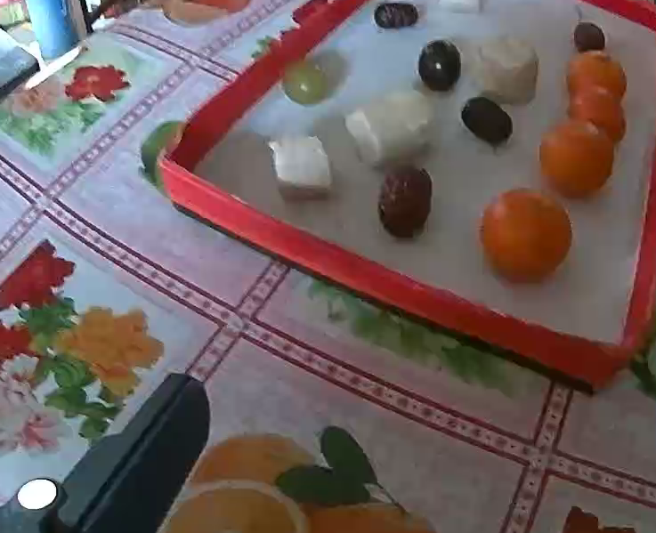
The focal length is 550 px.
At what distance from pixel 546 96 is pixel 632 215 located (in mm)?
92

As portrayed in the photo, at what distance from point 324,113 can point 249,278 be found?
0.100 m

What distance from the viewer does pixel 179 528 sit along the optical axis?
0.158 meters

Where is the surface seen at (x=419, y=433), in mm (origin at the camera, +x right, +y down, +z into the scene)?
(30, 58, 180)

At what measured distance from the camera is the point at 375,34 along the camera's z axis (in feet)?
1.021

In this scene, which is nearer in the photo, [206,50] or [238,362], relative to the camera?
[238,362]

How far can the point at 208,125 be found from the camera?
0.244m

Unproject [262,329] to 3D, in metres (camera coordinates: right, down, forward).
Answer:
(-0.025, 0.024, 0.206)

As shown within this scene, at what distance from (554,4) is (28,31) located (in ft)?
6.356

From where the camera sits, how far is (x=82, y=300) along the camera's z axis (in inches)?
8.30

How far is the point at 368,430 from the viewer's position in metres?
0.181

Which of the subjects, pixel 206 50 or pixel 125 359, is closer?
pixel 125 359

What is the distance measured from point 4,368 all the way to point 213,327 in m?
0.091

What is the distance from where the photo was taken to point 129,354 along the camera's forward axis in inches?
7.78

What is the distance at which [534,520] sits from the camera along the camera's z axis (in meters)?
0.158

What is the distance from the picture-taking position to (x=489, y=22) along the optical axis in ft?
1.071

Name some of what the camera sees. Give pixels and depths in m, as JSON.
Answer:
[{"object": "green grape", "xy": [306, 83], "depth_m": 0.266}, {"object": "blue flask", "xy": [48, 12], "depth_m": 1.478}]

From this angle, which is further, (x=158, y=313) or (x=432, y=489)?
(x=158, y=313)
